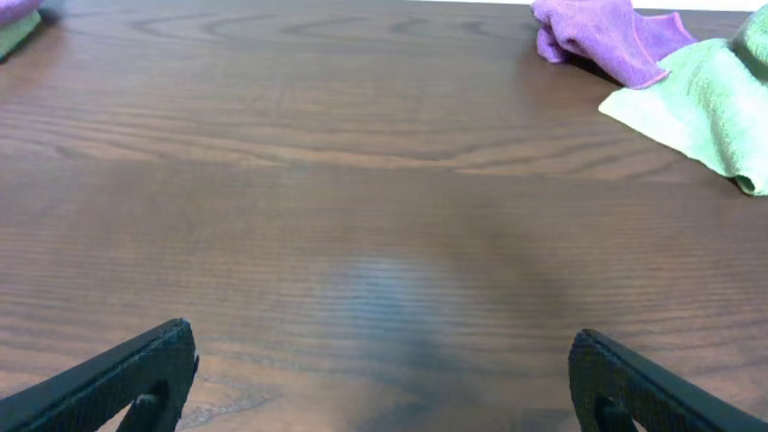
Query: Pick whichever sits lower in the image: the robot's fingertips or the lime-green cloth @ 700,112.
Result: the robot's fingertips
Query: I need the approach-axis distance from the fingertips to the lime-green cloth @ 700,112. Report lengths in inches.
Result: 11.7 inches
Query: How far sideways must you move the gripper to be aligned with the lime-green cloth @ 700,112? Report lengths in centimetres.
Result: 29.6 centimetres to the right
